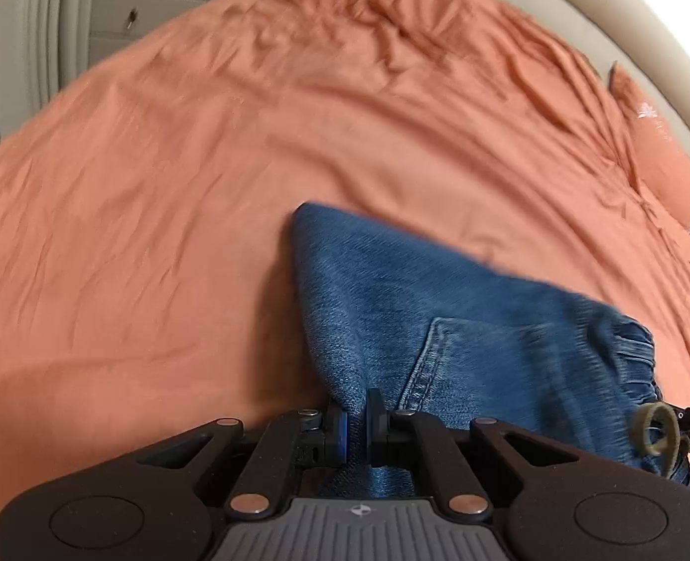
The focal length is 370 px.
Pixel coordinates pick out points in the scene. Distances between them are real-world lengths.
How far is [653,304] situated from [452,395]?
56.0 centimetres

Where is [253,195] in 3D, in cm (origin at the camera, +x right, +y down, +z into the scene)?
(-5.7, -5.3, 22.1)

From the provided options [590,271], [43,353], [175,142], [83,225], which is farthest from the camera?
[590,271]

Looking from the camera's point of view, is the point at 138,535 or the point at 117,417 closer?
the point at 138,535

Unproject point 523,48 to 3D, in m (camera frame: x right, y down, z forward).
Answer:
(0.399, -0.540, 0.652)

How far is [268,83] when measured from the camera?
30.6cm

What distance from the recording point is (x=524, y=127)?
1.841 ft

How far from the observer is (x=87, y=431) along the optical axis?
0.114 meters

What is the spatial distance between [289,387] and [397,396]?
2.00 inches

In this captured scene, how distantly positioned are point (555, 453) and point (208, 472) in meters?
0.080

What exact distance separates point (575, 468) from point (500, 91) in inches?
29.66

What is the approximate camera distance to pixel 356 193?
0.856 ft

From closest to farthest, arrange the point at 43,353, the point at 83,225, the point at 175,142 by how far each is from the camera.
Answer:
the point at 43,353 → the point at 83,225 → the point at 175,142

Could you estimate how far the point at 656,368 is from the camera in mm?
363

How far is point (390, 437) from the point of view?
0.317ft

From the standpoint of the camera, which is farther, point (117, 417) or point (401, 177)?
point (401, 177)

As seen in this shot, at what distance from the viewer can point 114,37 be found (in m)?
0.718

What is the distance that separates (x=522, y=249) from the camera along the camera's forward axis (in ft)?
1.101

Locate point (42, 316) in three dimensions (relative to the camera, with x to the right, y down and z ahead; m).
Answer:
(-0.140, 0.014, 0.127)

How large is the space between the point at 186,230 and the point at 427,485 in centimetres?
17.3

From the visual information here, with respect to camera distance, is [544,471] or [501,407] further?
[501,407]

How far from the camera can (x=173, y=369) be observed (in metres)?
0.147

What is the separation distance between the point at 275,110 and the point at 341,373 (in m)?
0.237
